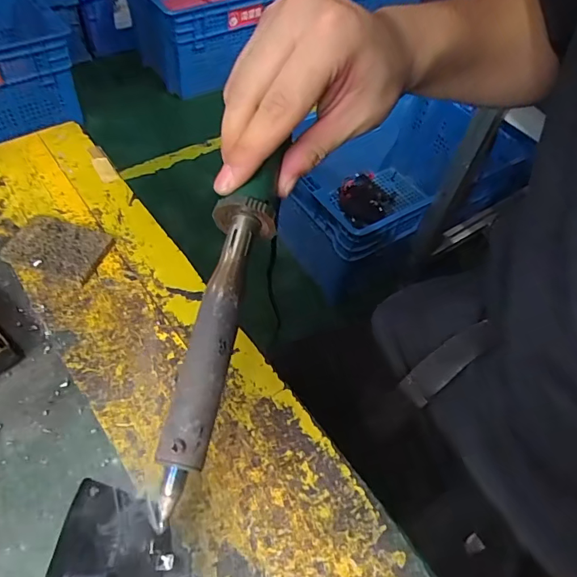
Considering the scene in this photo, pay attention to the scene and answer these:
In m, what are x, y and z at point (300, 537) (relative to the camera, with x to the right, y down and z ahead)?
(0.005, 0.115, 0.208)

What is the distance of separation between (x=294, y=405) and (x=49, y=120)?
57.21 inches

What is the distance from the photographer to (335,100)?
24.1 cm

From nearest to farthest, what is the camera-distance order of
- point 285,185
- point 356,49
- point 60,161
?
point 356,49 < point 285,185 < point 60,161

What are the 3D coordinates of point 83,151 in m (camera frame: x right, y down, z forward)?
(-0.159, -0.106, 0.348)

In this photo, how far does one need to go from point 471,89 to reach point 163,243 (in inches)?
9.72

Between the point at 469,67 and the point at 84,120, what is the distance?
4.619 ft

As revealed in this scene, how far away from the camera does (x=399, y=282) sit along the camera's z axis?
118.6 centimetres

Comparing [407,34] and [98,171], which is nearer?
[407,34]

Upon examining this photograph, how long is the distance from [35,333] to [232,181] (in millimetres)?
144

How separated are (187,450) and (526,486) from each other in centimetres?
23.0

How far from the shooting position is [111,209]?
31.6 cm

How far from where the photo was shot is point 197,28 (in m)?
1.426

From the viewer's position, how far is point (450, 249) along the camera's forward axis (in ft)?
3.792

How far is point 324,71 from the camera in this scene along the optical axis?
0.217m

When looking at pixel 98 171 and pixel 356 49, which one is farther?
pixel 98 171

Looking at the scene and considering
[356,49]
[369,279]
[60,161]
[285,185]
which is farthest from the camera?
[369,279]

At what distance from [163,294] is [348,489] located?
15.4 centimetres

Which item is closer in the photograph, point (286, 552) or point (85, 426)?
point (286, 552)

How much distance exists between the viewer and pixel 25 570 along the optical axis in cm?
19.0

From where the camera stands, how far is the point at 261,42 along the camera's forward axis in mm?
232

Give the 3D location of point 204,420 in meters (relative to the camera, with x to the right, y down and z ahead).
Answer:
(-0.035, 0.055, 0.188)

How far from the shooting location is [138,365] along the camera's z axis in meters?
0.251
